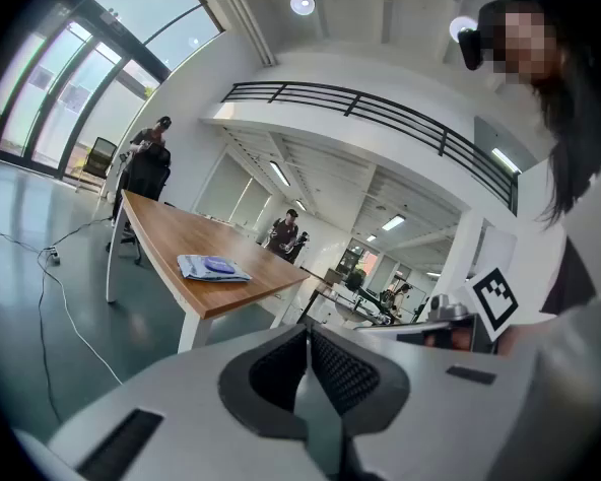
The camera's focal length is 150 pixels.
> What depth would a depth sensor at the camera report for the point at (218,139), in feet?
10.8 ft
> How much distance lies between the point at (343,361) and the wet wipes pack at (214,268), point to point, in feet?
1.4 ft
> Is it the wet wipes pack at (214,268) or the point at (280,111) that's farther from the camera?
the point at (280,111)
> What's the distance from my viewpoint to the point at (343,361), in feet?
0.2 ft
